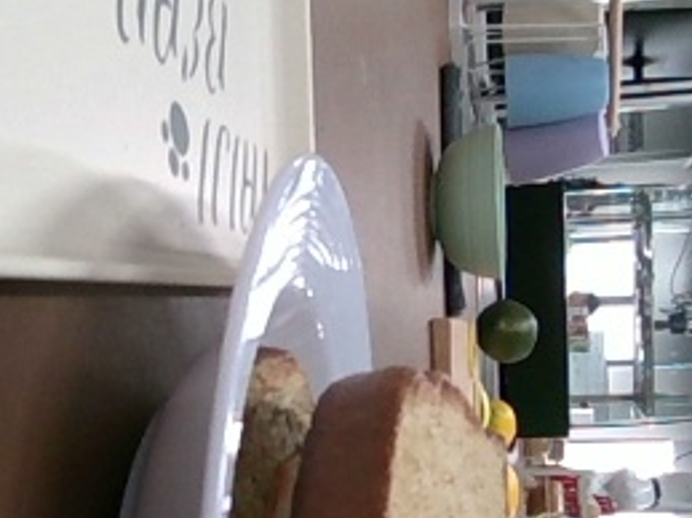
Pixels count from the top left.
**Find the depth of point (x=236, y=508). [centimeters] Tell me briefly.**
Along the camera's viewing axis, point (x=236, y=508) is 18.5 cm out.

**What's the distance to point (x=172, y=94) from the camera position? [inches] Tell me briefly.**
The range from the camera to point (x=172, y=94) is 10.5 in.

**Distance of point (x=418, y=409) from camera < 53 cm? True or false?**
True

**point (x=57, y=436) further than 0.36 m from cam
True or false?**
False

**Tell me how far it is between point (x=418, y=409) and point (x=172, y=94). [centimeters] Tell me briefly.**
As the crow flies, point (x=418, y=409) to point (x=172, y=94) is 10.8 cm.

